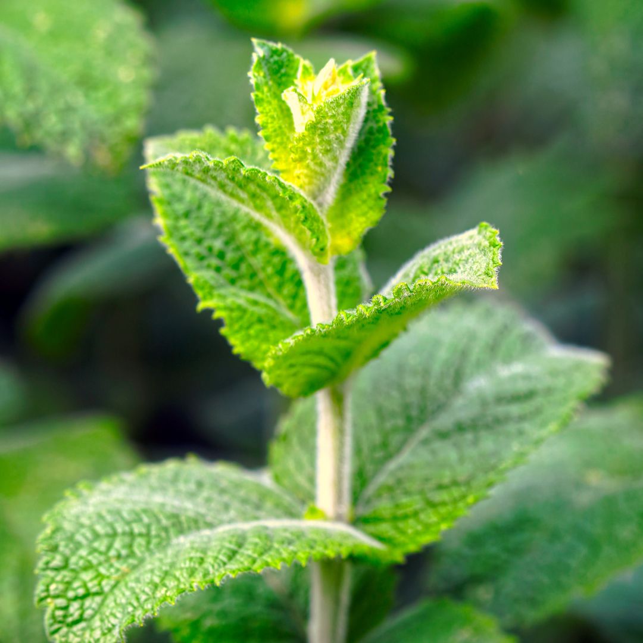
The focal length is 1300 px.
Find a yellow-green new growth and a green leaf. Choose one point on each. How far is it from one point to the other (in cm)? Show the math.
Yellow-green new growth: at (315, 90), depth ≈ 13.0 cm
Green leaf: at (443, 419), depth ≈ 16.0 cm
Offset across the image ≈ 3.9 cm
Depth offset = 16.0 − 13.0 = 3.0 cm
Distance = √(offset across the image² + depth offset²) = √(3.9² + 3.0²) = 4.9 cm
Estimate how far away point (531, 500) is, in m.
0.18
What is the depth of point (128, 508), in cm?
13.6
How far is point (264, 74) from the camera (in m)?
0.13
